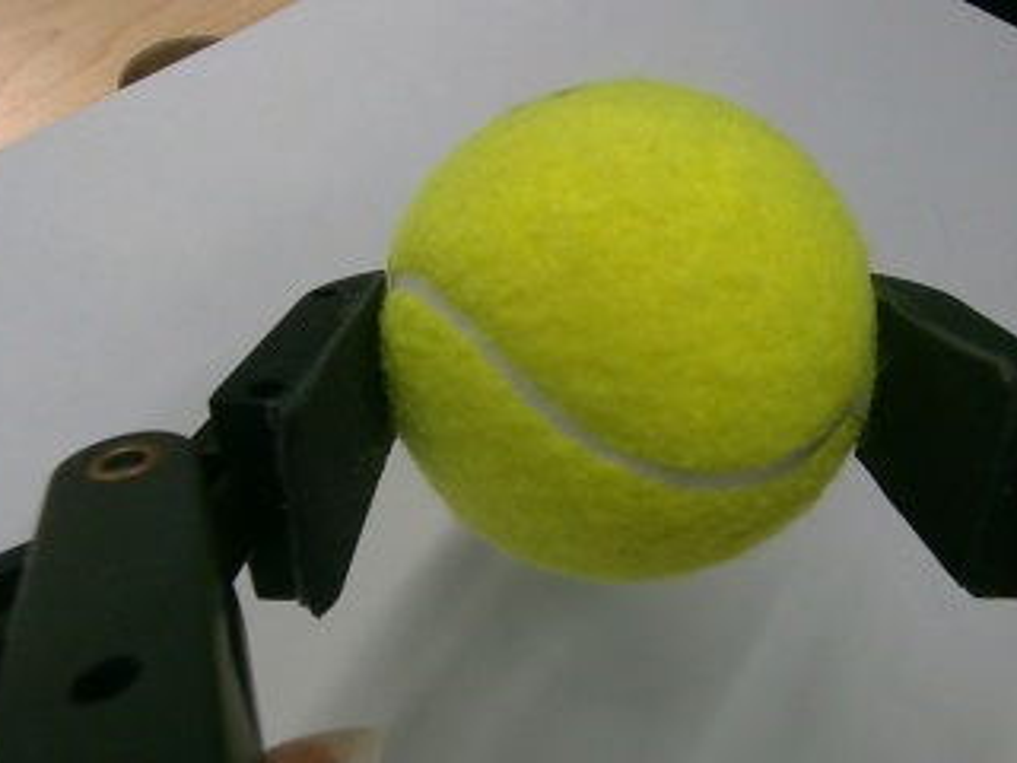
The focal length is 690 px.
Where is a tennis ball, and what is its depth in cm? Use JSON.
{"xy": [627, 303], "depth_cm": 7.8}
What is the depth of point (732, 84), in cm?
25.2
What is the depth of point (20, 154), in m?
0.20
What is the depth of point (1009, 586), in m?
0.08
